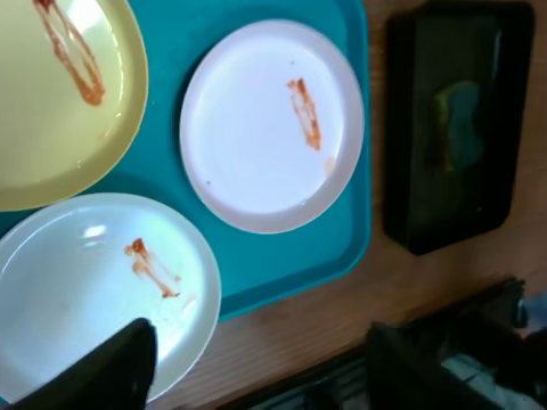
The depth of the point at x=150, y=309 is 327 mm.
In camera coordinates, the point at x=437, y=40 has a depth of 419 mm.
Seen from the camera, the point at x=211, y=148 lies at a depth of 325 mm.
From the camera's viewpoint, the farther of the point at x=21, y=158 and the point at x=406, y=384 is the point at x=21, y=158.
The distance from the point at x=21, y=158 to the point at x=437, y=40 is 427 mm.
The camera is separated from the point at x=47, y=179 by 267 mm.
